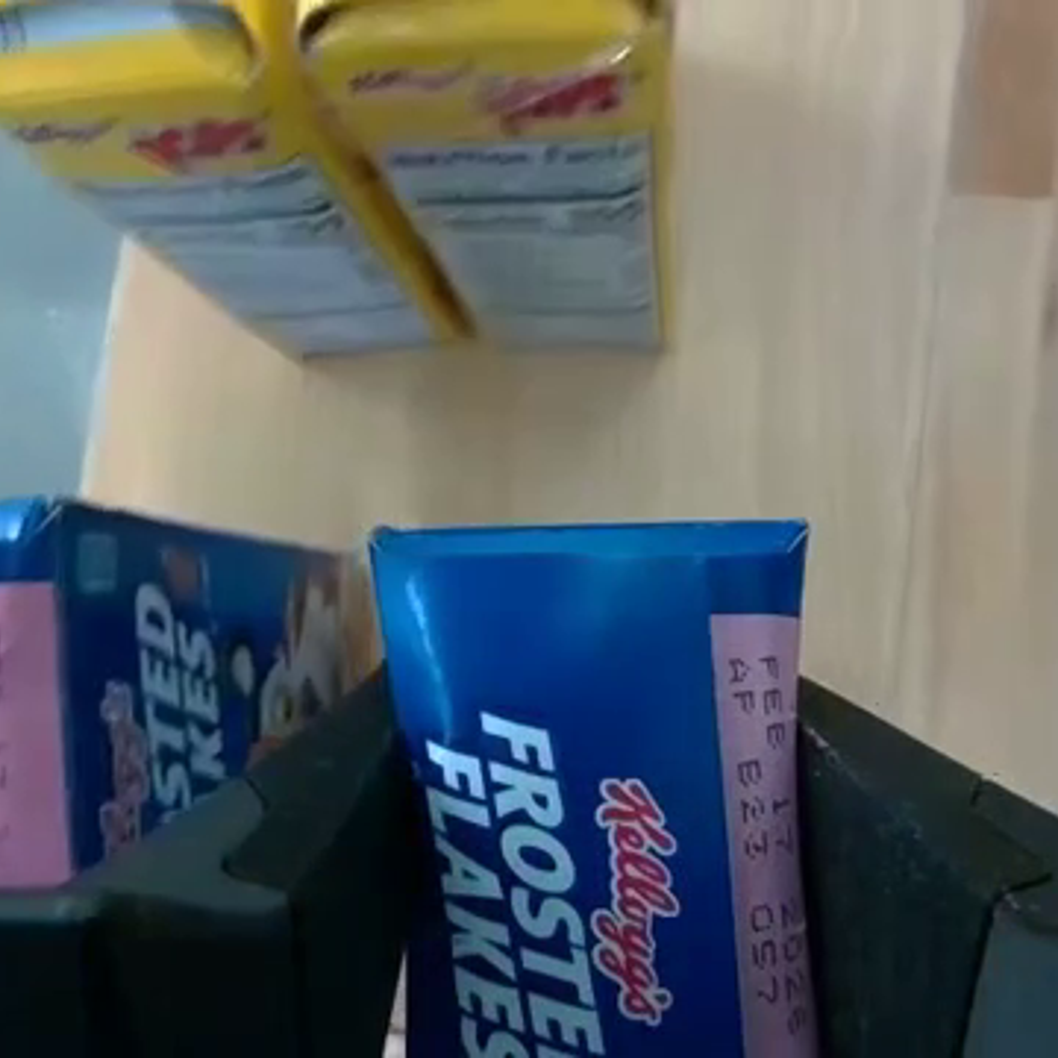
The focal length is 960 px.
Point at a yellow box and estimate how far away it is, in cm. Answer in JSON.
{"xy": [151, 98], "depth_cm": 11.1}
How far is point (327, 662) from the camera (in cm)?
17.7
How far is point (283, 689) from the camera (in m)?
0.156
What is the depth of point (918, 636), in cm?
34.1
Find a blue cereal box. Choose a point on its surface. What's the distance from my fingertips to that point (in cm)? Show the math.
Where the fingertips would meet: at (594, 703), depth ~ 11.0 cm
Blue cereal box: at (595, 642), depth ~ 7.9 cm
Forward = object depth - fingertip depth = 7.9 - 11.0 = -3.1 cm
Right of the fingertips ~ -0.3 cm
Down from the fingertips ~ -1.0 cm
Total distance = sqrt(forward**2 + right**2 + down**2) = sqrt((-3.1)**2 + (-0.3)**2 + (-1.0)**2) = 3.3 cm
